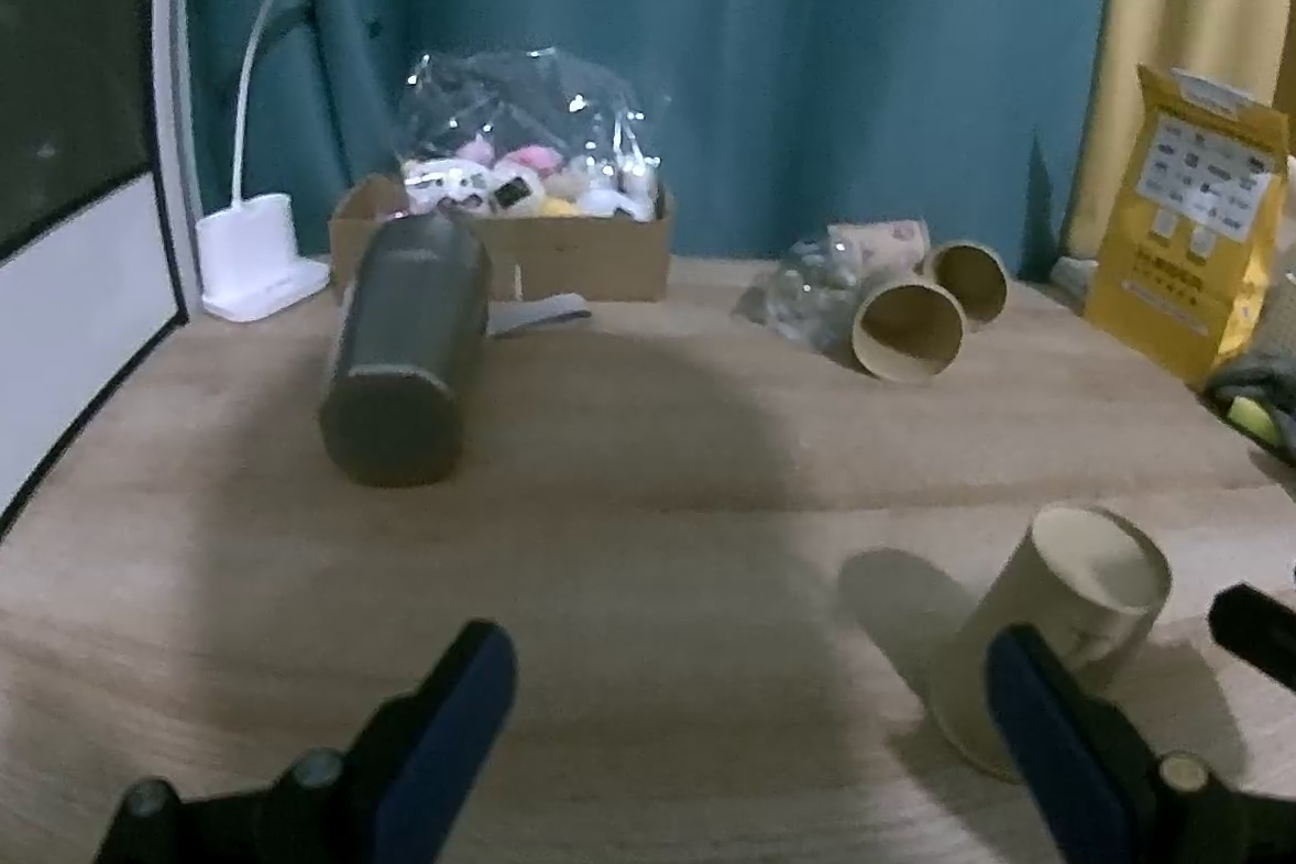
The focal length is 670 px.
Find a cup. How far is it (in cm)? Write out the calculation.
Pixel: (910, 327)
Endpoints: (852, 330), (965, 330)
Apparent size = 965 - 852 = 113 px
Actual size ≈ 7.7 cm
Depth = focal length * actual size / apparent size = 670 * 7.7 / 113 = 45.7 cm
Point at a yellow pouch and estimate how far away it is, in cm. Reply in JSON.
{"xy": [1185, 258], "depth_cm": 47.5}
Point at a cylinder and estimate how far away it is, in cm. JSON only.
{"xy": [408, 347], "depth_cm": 27.0}
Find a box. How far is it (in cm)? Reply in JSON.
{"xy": [604, 258], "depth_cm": 46.9}
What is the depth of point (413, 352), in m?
0.27
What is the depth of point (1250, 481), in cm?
39.2
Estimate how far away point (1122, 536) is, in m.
0.20
